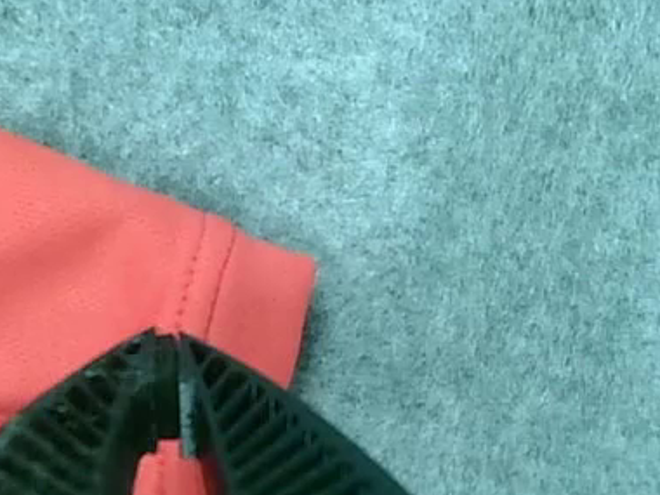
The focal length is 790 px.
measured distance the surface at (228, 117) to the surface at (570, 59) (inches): 4
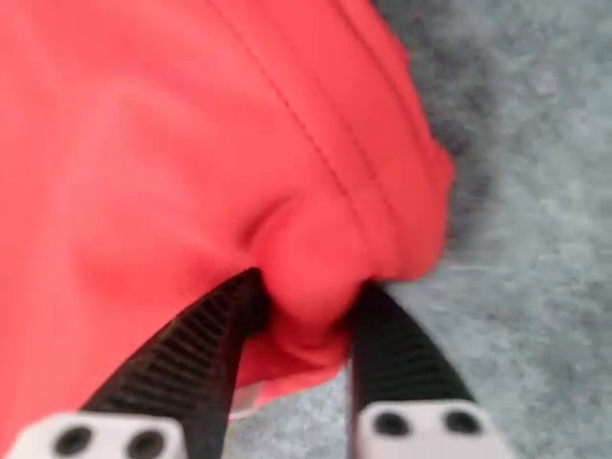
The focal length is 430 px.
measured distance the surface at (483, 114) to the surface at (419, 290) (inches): 2
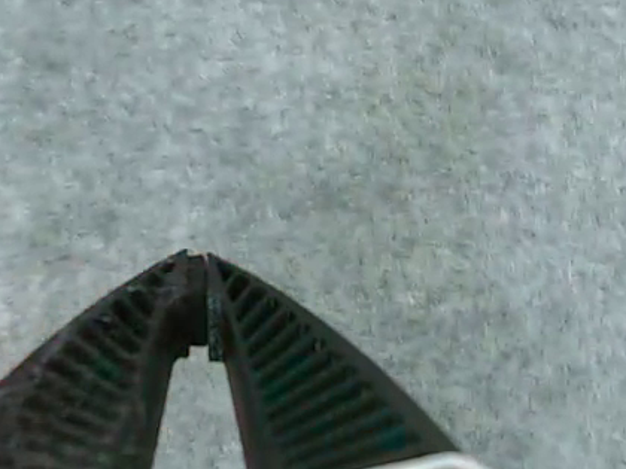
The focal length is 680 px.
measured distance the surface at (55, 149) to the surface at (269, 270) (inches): 3
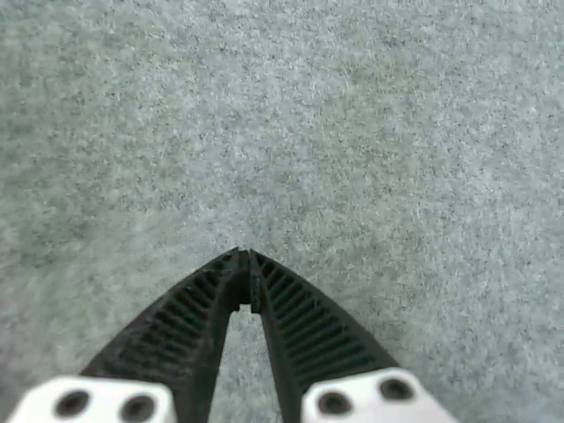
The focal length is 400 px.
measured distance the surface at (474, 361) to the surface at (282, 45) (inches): 7
